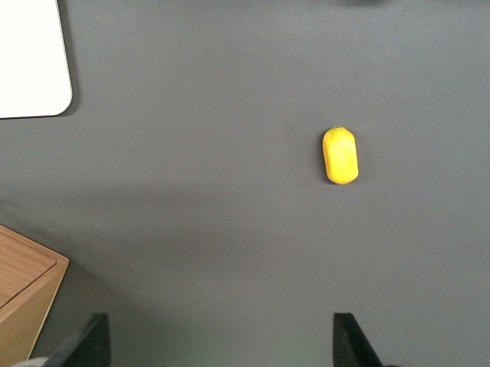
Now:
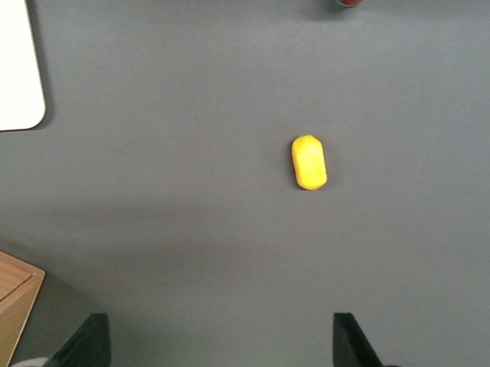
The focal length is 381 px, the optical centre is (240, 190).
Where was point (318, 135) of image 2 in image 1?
[351, 127]
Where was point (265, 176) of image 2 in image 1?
[293, 169]
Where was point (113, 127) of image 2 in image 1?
[140, 115]
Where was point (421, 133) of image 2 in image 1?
[460, 127]
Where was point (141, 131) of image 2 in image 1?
[167, 120]
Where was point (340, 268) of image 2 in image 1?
[368, 265]
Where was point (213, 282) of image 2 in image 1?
[236, 276]
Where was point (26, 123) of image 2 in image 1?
[52, 110]
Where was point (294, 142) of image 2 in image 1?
[326, 134]
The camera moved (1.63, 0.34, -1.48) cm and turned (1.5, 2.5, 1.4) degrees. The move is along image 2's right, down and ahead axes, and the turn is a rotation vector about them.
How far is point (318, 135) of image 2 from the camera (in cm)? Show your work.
In image 1: (351, 127)
Lens distortion: small
Corrected for the turn = (351, 127) rotated by (-1.5, -2.5, -1.4) degrees = (331, 135)
Parallax in x = 331 - 318 = 13 px
Pixels from centre = 331 - 240 = 91 px
Depth = (focal length * move right - pixels from centre * move ahead) / parallax = (381 * 1.63 - 91 * (-1.48)) / 13 = (621.03 - (-134.68)) / 13 = 755.71 / 13 = 58.1 cm
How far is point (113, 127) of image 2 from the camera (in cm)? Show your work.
In image 1: (140, 115)
Lens distortion: small
Corrected for the turn = (140, 115) rotated by (-1.5, -2.5, -1.4) degrees = (121, 127)
Parallax in x = 121 - 113 = 8 px, too small to triangulate
Depth by eye ~ 57.3 cm
